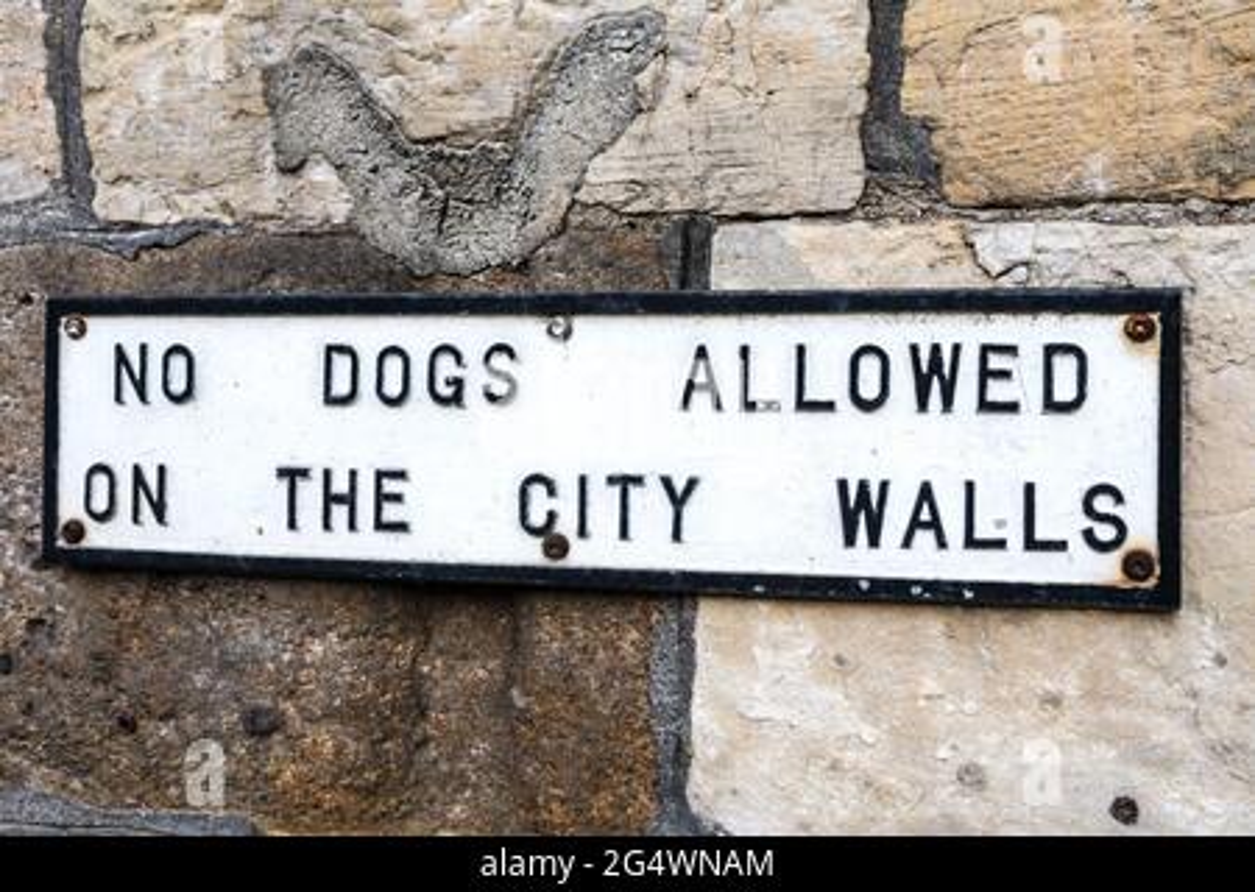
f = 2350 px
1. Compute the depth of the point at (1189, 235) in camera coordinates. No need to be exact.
103 centimeters
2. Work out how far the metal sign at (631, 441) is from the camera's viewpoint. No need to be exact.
107 centimeters
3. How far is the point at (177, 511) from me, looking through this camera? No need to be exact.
113 centimeters
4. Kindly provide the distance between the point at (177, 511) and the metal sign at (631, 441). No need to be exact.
23 centimeters
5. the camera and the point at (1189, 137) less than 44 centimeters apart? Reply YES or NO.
NO
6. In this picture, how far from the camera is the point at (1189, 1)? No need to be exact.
102 centimeters
